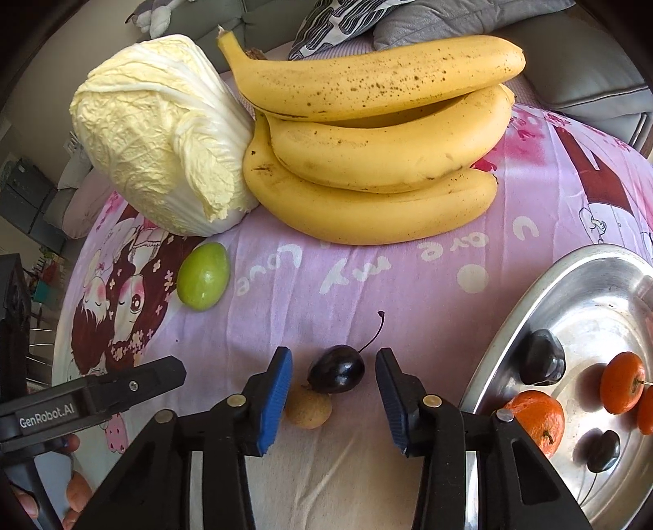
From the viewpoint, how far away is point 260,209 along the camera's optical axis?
193 mm

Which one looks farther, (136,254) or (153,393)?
(136,254)

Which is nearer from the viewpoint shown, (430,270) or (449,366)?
(449,366)

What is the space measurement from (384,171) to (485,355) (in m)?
0.097

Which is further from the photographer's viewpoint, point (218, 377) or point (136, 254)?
point (136, 254)

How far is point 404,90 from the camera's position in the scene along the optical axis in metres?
0.090

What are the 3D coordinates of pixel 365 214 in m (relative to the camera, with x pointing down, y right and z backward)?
(-0.042, 0.019, -0.138)

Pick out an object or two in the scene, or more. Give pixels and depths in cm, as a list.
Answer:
- oval steel tray (527, 301): 8.7 cm
- small round tan longan (308, 406): 11.4 cm
- pink cartoon-printed cloth (407, 285): 13.8 cm

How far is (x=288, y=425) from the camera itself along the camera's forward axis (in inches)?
5.07

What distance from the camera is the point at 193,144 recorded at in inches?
3.58

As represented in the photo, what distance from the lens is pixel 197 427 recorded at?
6.6 centimetres

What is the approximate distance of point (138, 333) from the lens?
0.193 m

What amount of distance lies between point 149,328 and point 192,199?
13.8 centimetres

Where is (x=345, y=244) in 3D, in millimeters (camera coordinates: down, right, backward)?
(-28, 9, -161)

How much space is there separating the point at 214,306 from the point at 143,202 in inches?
3.64

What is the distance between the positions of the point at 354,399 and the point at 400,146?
0.434ft

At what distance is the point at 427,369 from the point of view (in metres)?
0.119

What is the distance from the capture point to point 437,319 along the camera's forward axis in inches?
4.97
